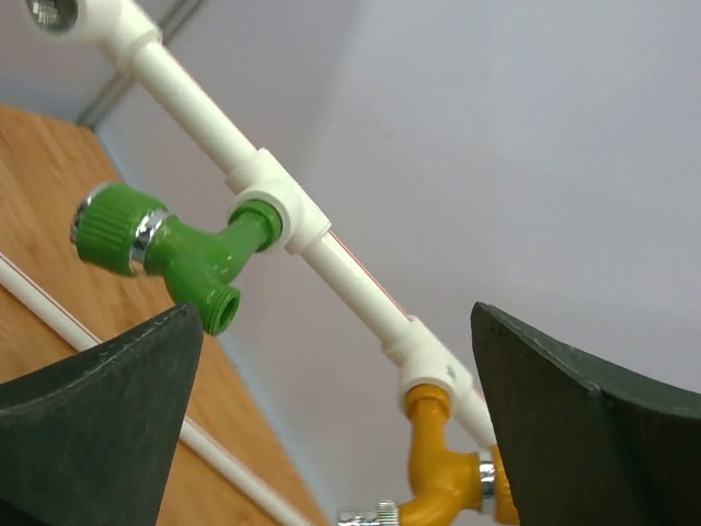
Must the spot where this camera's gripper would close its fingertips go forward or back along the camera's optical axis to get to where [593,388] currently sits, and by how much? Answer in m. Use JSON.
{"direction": "back", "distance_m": 0.066}

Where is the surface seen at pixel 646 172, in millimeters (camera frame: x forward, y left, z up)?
(611, -383, 117)

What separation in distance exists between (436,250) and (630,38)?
0.37m

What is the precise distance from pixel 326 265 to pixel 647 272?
511 millimetres

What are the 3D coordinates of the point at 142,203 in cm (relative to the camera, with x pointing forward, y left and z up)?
(19.5, 8.8, 2.5)

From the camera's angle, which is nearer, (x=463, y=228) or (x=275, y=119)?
(x=463, y=228)

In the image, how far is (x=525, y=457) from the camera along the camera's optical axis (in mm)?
113

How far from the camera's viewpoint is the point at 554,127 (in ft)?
2.12

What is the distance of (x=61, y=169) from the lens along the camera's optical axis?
2.449ft

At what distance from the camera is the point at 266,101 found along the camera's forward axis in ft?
2.61

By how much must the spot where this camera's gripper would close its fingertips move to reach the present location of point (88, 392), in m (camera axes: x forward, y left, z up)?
(-0.065, 0.039, -0.007)

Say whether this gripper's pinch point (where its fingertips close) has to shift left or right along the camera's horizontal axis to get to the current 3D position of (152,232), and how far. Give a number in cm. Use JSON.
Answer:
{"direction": "left", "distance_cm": 7.2}

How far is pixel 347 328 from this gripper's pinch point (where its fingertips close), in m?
0.61

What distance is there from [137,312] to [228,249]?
552mm

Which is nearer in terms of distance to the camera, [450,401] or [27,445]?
[27,445]

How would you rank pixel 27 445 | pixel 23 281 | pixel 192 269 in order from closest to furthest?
pixel 27 445, pixel 192 269, pixel 23 281

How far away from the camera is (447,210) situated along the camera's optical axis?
69.8 cm

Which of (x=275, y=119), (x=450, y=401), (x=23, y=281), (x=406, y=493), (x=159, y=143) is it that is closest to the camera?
(x=450, y=401)

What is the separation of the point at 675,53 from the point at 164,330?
2.364 ft

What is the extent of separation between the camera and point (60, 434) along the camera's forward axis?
76 millimetres

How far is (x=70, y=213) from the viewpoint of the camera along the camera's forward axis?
70.3cm

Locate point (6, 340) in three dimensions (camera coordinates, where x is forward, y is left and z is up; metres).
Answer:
(0.501, 0.377, -0.084)

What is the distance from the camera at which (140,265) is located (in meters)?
0.19

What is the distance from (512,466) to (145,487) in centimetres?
9.1

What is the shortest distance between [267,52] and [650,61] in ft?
1.87

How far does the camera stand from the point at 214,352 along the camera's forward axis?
0.77 m

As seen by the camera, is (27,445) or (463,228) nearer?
(27,445)
